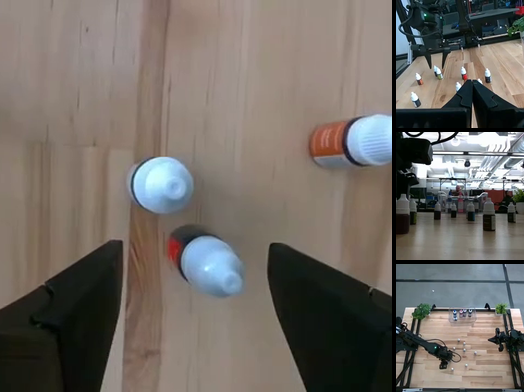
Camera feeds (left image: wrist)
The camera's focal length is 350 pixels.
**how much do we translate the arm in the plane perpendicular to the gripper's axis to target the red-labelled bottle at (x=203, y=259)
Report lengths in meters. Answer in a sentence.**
Correction is 0.000 metres to the left and 0.002 metres up.

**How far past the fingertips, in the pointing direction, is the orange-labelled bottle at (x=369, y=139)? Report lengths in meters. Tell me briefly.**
Around 0.023 metres to go.

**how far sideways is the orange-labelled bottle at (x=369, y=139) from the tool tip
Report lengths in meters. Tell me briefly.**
For the orange-labelled bottle at (x=369, y=139): 0.058 metres to the right.

